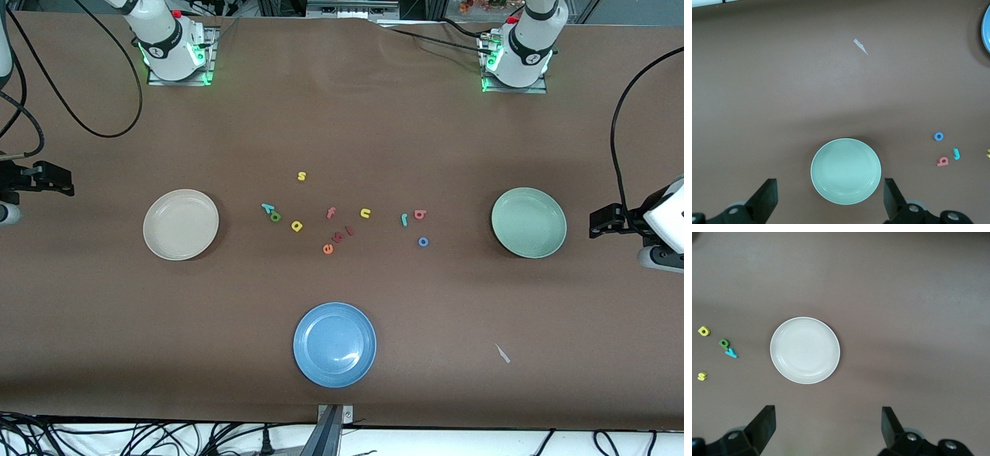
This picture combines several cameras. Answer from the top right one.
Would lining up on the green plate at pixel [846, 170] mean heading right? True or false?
true
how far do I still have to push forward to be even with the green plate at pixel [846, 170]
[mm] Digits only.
350
